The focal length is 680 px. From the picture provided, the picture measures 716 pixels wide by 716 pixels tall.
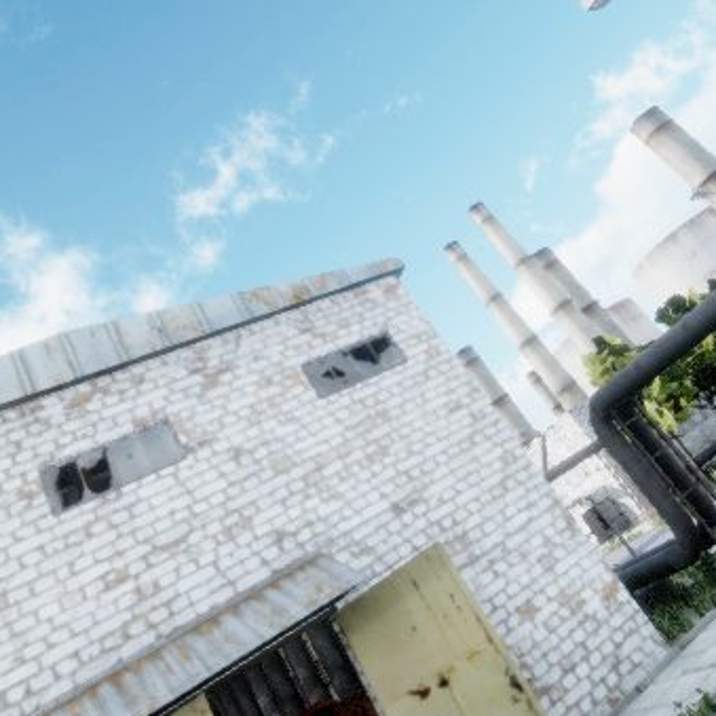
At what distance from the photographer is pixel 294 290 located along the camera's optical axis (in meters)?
18.1

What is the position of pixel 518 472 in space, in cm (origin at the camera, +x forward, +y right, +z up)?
(1788, 391, -265)

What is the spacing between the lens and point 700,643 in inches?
632

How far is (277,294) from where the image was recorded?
17890 millimetres

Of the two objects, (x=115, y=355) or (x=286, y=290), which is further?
(x=286, y=290)

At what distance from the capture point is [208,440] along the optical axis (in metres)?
15.6

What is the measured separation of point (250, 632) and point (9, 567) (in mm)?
4695

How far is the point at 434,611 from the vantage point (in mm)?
13854

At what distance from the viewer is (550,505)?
17683mm

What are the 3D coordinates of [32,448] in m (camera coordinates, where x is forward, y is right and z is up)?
(14.26, -6.83, -1.81)

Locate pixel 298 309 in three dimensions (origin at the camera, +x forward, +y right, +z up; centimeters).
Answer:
(1825, -165, 140)

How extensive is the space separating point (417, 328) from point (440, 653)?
827 cm

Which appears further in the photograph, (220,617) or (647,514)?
(647,514)

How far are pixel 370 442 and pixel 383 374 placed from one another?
1.96 meters

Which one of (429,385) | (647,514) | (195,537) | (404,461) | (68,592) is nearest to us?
(68,592)

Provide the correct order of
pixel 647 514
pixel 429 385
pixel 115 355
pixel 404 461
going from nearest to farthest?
pixel 115 355 → pixel 404 461 → pixel 429 385 → pixel 647 514

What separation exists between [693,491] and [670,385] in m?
25.1

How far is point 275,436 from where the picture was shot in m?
16.2

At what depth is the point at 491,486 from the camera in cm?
1742

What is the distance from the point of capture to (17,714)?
481 inches

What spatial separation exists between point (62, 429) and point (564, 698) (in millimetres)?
11746

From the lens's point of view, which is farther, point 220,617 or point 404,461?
point 404,461

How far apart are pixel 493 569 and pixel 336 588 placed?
4.44 m
